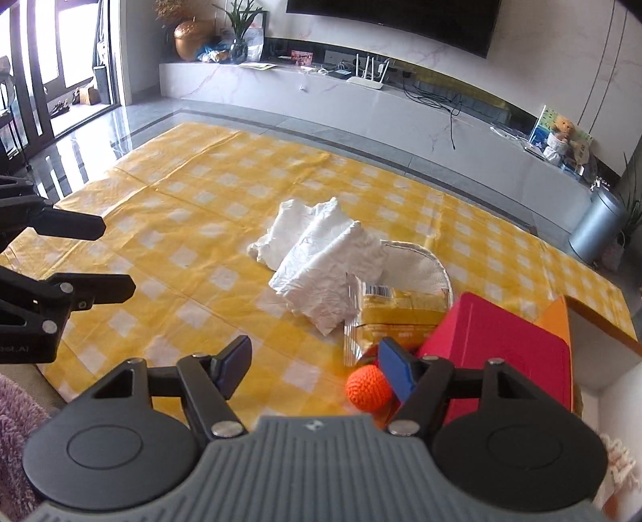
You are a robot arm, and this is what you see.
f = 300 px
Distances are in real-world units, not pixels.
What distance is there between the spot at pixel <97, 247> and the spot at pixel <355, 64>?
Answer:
1.80 metres
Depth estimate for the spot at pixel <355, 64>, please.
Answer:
1.52 metres
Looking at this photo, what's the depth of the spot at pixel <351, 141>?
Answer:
1.58 metres
